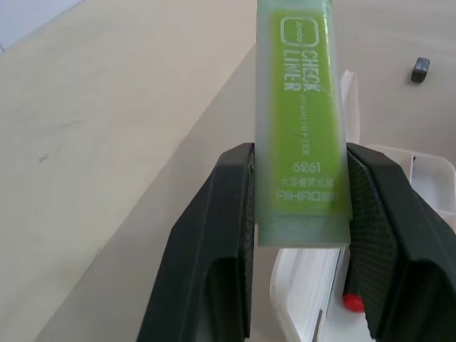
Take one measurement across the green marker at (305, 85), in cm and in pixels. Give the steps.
Physical size: about 2.3 cm
Opposite edges: (257, 85), (338, 85)
Size in pixels = 338 - 257 = 81 px
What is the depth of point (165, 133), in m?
0.400
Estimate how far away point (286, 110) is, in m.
0.092
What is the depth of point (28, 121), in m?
0.434
